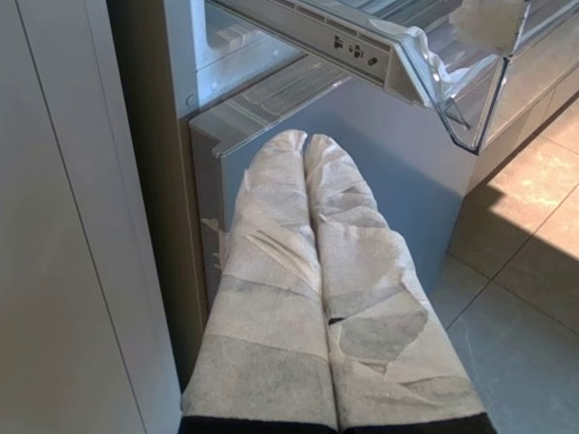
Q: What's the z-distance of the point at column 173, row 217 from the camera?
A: The point at column 173, row 217 sits about 61.3 centimeters away.
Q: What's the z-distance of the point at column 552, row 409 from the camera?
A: The point at column 552, row 409 sits about 120.8 centimeters away.
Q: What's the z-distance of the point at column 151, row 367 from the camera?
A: The point at column 151, row 367 sits about 76.3 centimeters away.
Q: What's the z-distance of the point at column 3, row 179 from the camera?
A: The point at column 3, row 179 sits about 43.1 centimeters away.
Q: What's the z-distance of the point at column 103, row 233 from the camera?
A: The point at column 103, row 233 sits about 55.7 centimeters away.
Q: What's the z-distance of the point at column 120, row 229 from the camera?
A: The point at column 120, row 229 sits about 57.1 centimeters away.
